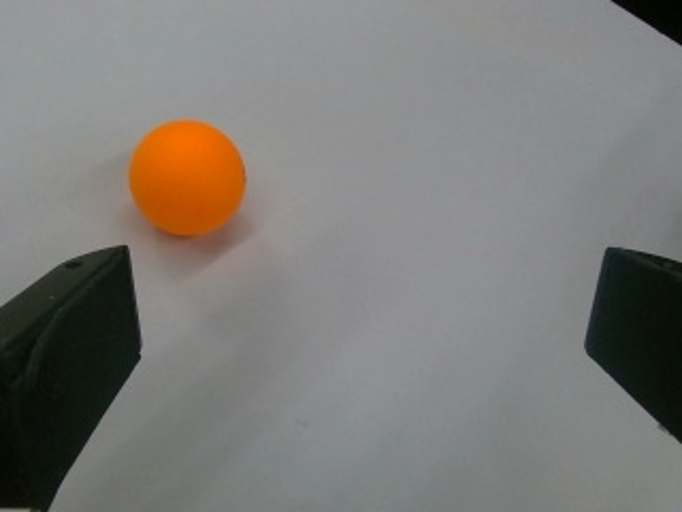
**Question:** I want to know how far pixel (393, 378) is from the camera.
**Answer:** 0.170 metres

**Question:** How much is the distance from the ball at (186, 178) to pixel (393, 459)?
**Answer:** 0.117 metres

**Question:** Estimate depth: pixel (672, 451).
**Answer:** 0.189 metres

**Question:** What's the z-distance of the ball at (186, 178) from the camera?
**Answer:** 0.150 metres

